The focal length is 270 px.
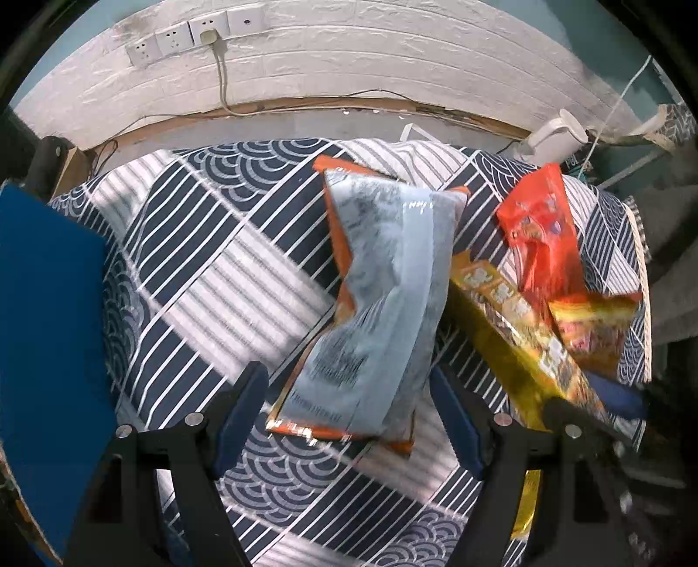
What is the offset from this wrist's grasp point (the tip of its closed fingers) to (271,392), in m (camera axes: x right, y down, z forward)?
(-0.044, 0.022, 0.013)

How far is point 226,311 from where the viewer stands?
141 millimetres

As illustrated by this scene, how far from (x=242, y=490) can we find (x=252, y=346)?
0.314ft

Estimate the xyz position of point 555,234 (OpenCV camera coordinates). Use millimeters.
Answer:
(152, -44, 149)

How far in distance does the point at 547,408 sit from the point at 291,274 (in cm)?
15.9

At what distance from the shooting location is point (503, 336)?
119 mm

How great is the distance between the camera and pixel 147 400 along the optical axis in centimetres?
12.1

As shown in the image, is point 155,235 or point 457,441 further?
point 155,235

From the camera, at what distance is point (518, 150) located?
64.0 centimetres

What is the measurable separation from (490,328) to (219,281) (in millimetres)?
151

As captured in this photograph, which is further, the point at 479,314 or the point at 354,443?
the point at 354,443

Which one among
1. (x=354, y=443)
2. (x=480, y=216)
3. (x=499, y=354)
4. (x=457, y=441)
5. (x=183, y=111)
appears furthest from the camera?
(x=183, y=111)

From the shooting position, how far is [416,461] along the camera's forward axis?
6.14 inches

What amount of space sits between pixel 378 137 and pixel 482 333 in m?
0.650

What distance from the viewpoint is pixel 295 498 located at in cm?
13.3

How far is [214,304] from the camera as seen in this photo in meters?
0.139

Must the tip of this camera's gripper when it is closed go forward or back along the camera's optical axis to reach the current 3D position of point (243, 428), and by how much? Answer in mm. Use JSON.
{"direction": "back", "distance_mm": 51}

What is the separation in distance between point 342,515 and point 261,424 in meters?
0.089

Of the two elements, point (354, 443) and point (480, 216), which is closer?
point (354, 443)

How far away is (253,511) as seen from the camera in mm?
123

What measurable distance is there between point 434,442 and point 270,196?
0.193 m

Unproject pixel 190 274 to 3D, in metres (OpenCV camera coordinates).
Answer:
(-0.091, -0.012, 0.137)

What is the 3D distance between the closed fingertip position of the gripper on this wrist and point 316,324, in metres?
0.035

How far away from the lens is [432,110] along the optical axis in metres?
0.631

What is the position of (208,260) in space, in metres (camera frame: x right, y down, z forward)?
(-0.080, -0.020, 0.139)

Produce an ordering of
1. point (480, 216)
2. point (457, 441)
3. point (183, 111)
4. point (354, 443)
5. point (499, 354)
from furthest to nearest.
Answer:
point (183, 111) → point (480, 216) → point (354, 443) → point (499, 354) → point (457, 441)

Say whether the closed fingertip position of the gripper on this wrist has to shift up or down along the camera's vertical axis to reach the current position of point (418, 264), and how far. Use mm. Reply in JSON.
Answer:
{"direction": "up", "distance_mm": 47}
